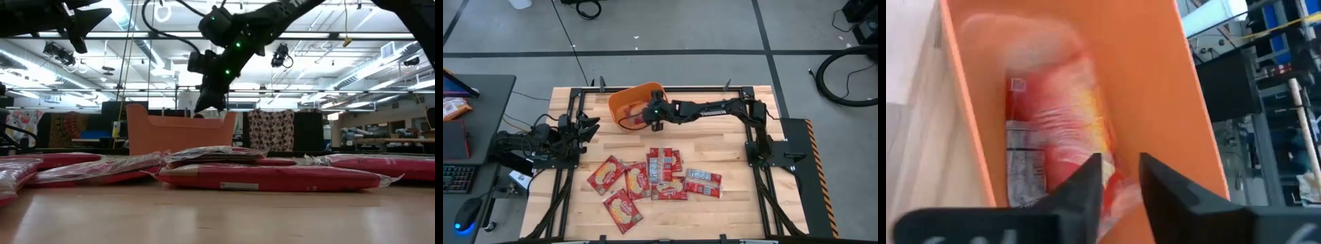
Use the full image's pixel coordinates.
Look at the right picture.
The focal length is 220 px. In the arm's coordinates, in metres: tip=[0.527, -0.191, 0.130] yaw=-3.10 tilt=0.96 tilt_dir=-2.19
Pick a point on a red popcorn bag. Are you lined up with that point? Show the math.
Red popcorn bag: pixel (1052, 145)
Going straight down, the gripper lands at: (1025, 178)
Error right in the picture ~ 0.013 m
Error up in the picture ~ 0.028 m
Picture right, in the arm's axes = (cos(yaw), sin(yaw)) = (cos(-3.10), sin(-3.10)) = (-0.999, -0.042)
Picture up, in the arm's axes = (-sin(yaw), cos(yaw)) = (0.042, -0.999)
Move = error right * picture right + error up * picture up = 0.013 * (-0.999, -0.042) + 0.028 * (0.042, -0.999) = (-0.012, -0.029) m
Goal = tip + move = (0.527, -0.191) + (-0.012, -0.029) = (0.515, -0.220) m
Distance to move = sqrt((-0.012)**2 + (-0.029)**2) = 0.031 m
Lined up (within 0.02 m)? 0.031 >= 0.02, so no
